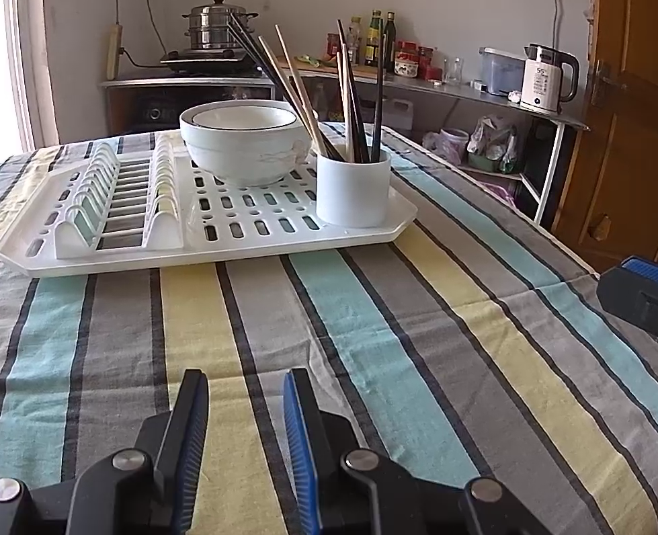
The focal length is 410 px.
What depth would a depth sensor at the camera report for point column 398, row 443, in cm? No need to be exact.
20
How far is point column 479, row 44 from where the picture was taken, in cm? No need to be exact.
152
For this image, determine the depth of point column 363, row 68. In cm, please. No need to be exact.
141
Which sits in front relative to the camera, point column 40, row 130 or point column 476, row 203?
point column 476, row 203
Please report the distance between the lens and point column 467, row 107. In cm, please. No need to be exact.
168
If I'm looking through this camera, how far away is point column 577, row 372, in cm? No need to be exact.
26
